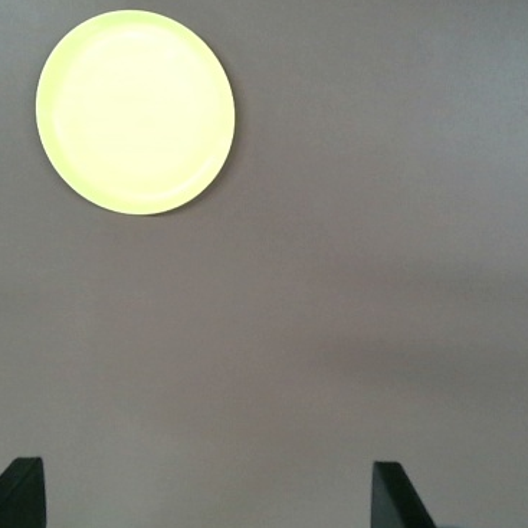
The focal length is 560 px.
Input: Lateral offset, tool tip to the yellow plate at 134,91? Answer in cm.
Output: 9.7 cm left
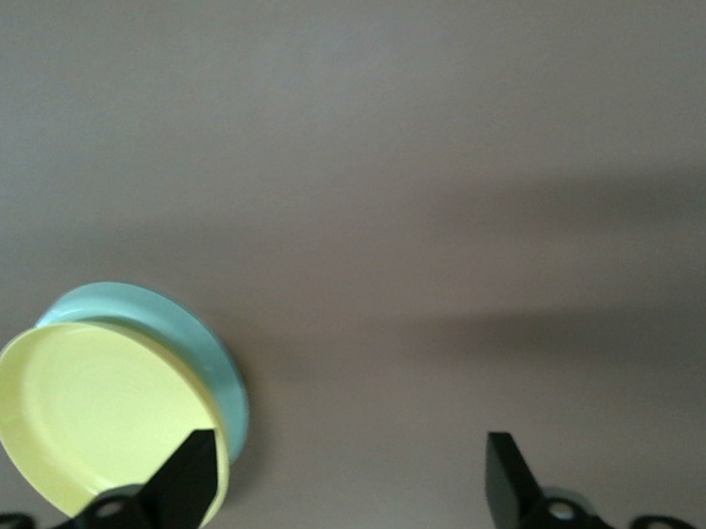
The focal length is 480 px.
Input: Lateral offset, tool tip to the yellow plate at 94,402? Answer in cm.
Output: 21.0 cm left
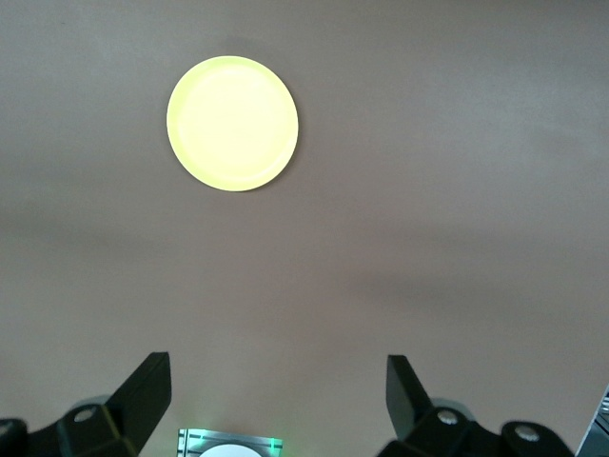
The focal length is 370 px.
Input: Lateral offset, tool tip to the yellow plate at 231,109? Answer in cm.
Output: 9.4 cm left
